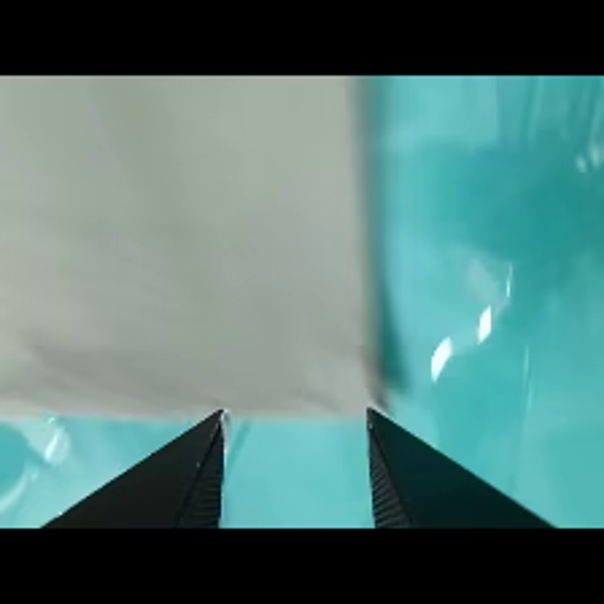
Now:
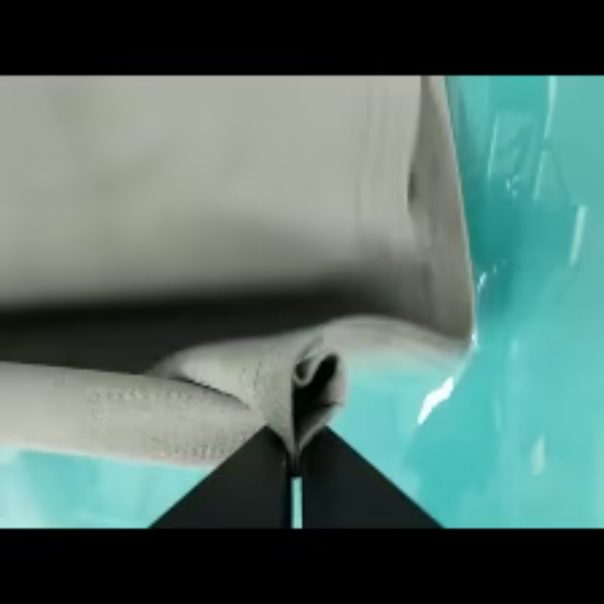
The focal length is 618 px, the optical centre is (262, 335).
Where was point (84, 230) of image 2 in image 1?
out of view
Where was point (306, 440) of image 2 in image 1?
on the gripper
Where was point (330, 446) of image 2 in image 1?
on the gripper
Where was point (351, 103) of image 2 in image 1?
out of view
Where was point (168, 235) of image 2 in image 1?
out of view
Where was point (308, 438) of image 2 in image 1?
on the gripper
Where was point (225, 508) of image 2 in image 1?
on the gripper
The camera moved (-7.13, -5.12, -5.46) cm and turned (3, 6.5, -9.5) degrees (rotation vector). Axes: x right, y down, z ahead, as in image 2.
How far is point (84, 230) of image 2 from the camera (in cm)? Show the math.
In image 1: out of view, so can't triangulate
Depth by eye ≈ 27.5 cm
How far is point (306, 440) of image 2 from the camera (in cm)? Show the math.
In image 1: it moves with the camera, so can't triangulate
Depth by eye ≈ 14.8 cm
